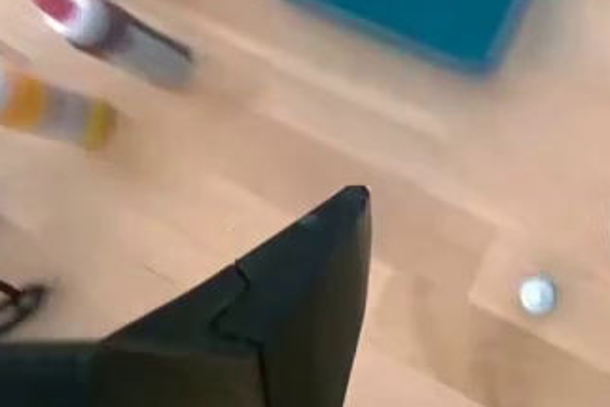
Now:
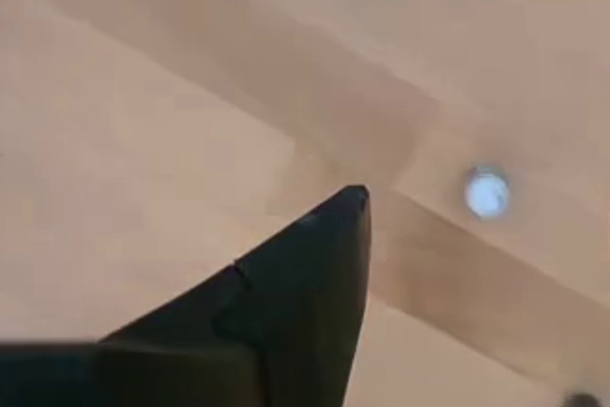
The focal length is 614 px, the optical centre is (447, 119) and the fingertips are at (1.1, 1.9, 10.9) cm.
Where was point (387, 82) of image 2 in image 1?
[457, 215]
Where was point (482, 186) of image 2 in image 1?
[530, 287]
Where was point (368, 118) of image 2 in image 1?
[444, 244]
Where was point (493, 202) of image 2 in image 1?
[540, 299]
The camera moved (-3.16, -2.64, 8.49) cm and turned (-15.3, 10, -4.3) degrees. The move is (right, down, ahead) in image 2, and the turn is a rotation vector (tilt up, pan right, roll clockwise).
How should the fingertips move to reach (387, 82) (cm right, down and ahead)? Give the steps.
Match in image 1: (457, 215)
Lens distortion: small
With the camera's turn undone = (457, 215) rotated by (15.3, -10, 4.3) degrees = (348, 46)
Shift in x = 348 − 387 = -39 px
Pixels from centre = 348 − 447 = -99 px
Depth = (focal length × move right − pixels from centre × move ahead) ÷ shift = (614 × (-3.16) − (-99) × 8.49) ÷ (-39) = (-1940.24 − (-840.51)) ÷ (-39) = -1099.73 ÷ (-39) = 28.2 cm
Right of the camera = (x − centre x) × depth ÷ focal length = (387 − 447) × 28.2 ÷ 614 = -2.8 cm
Down from the camera = (y − centre y) × depth ÷ focal length = (82 − 119) × 28.2 ÷ 614 = -1.7 cm
Offset = (right, down, depth) − fingertips = (-2.8, -1.7, 28.2) − (1.1, 1.9, 10.9) = (-3.9, -3.6, 17.3) cm
Would the fingertips close on that exact spot? no
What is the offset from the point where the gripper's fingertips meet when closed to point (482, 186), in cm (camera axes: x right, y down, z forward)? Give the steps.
Match in image 1: (530, 287)
Lens distortion: small
With the camera's turn undone = (530, 287) rotated by (15.3, -10, 4.3) degrees = (415, 120)
Shift in x = 415 − 482 = -67 px
Pixels from centre = 415 − 447 = -32 px
Depth = (focal length × move right − pixels from centre × move ahead) ÷ shift = (614 × (-3.16) − (-32) × 8.49) ÷ (-67) = (-1940.24 − (-271.68)) ÷ (-67) = -1668.56 ÷ (-67) = 24.9 cm
Right of the camera = (x − centre x) × depth ÷ focal length = (482 − 447) × 24.9 ÷ 614 = 1.4 cm
Down from the camera = (y − centre y) × depth ÷ focal length = (186 − 119) × 24.9 ÷ 614 = 2.7 cm
Offset = (right, down, depth) − fingertips = (1.4, 2.7, 24.9) − (1.1, 1.9, 10.9) = (0.3, 0.8, 14.0) cm
Would the fingertips close on that exact spot? no
